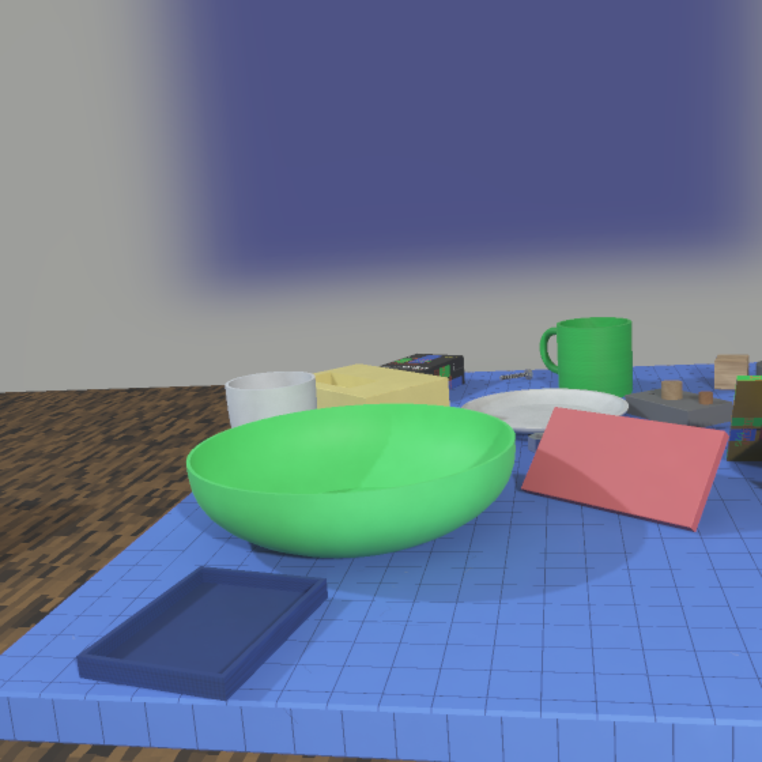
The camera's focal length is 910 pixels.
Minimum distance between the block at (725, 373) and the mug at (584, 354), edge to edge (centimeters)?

9.2

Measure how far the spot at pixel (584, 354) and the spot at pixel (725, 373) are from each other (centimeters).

16.7

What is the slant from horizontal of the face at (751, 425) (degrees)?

42

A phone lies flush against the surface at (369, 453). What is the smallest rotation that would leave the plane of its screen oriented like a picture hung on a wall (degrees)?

45

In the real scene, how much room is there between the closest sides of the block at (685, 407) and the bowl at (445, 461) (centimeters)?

25.4

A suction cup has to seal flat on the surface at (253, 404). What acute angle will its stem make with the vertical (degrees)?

89

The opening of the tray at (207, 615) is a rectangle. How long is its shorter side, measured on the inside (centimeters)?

8.8

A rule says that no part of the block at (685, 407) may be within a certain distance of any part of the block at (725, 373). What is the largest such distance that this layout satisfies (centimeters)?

9.0

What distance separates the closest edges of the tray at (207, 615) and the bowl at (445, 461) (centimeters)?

2.3

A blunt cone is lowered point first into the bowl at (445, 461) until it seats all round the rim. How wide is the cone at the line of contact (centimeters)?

24.6

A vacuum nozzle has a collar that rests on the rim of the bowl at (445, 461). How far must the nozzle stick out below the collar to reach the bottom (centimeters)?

6.3

